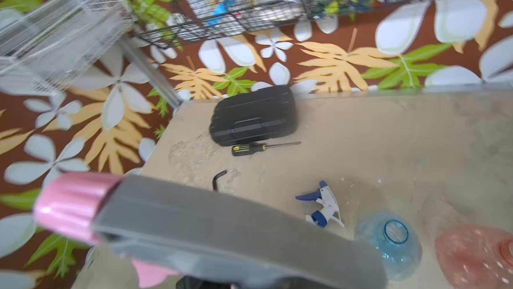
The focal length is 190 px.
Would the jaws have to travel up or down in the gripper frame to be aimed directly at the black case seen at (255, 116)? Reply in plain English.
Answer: Go down.
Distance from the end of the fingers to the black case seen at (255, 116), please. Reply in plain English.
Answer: Looks like 44 centimetres.
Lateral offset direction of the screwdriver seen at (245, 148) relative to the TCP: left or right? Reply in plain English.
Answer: For the screwdriver, it's left.
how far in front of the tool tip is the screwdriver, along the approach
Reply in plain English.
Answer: The screwdriver: 39 centimetres.
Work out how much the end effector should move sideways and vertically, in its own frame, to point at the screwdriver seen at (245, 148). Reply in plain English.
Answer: You'd move 7 centimetres left and 20 centimetres down.
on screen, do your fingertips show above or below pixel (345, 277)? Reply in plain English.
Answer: The fingertips appear above pixel (345, 277) in the image.
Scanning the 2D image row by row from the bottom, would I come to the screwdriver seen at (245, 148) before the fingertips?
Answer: No.
